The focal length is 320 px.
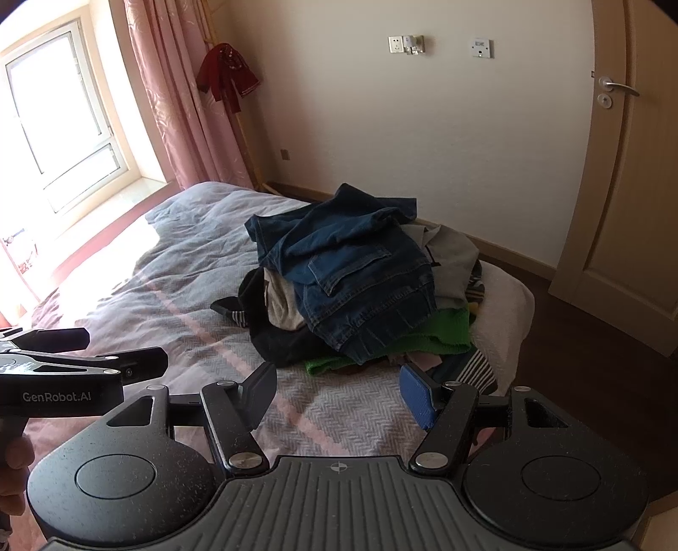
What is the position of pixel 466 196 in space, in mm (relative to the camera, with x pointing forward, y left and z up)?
(1455, -651, 491)

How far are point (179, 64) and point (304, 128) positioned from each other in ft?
3.05

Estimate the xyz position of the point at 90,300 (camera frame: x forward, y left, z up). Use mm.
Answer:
(824, 869, -31)

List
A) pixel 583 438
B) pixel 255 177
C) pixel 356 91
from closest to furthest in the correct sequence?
1. pixel 583 438
2. pixel 356 91
3. pixel 255 177

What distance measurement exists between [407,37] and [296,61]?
0.72m

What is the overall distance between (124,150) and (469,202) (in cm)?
244.2

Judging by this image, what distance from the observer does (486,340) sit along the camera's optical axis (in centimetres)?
49.8

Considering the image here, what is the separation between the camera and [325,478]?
5.2 centimetres

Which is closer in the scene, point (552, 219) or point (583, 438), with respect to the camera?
point (583, 438)

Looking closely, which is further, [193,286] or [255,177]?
[255,177]

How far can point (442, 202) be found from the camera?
5.183ft

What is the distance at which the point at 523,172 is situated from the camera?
3.820 ft

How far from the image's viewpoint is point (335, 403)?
464 millimetres

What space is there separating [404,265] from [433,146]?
3.996 ft

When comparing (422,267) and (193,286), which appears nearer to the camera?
(422,267)

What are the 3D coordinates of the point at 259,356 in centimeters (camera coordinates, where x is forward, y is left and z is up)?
(56.0, 15.1, -12.2)

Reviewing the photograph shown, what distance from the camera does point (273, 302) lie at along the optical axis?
0.59 meters

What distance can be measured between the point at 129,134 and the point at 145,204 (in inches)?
25.00

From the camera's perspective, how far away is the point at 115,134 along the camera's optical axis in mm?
1693

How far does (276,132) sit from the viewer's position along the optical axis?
6.461 ft

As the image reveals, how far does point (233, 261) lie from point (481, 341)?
63.8cm

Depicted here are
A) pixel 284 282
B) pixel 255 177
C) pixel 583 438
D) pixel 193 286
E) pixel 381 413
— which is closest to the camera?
pixel 583 438

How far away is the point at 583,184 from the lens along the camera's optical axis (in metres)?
0.89
